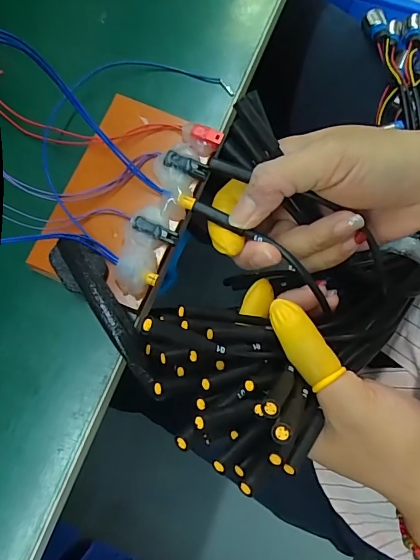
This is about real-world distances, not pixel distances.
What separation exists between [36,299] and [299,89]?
1.009 ft

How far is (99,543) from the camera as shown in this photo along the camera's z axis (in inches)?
33.31

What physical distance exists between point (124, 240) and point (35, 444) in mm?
122

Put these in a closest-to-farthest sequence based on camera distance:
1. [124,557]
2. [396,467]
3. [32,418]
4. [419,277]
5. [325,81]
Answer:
[396,467], [32,418], [419,277], [325,81], [124,557]

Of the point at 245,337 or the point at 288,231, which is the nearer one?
the point at 245,337

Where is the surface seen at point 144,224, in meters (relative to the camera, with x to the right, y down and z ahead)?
(-0.037, -0.031, 0.240)

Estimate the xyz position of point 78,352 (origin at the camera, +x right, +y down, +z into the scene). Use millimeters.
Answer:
(-75, 42, 242)

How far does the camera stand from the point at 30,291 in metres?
0.249

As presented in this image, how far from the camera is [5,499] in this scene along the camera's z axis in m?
0.227

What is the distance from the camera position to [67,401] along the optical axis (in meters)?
0.236

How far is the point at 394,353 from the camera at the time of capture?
33.1 cm

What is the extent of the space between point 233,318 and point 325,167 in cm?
9.3

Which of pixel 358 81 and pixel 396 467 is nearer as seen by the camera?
pixel 396 467

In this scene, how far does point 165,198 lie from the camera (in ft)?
0.804

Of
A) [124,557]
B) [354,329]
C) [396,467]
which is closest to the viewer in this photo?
[396,467]

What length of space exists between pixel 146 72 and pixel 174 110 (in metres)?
0.029

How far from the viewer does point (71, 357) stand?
24.2cm

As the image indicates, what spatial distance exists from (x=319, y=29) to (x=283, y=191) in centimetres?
26.7

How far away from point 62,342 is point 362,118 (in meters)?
0.343

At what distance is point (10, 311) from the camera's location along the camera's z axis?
248mm

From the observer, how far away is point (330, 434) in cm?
21.3

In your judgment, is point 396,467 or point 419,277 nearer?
point 396,467

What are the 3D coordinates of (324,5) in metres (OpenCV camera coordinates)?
(0.110, -0.264, 0.408)
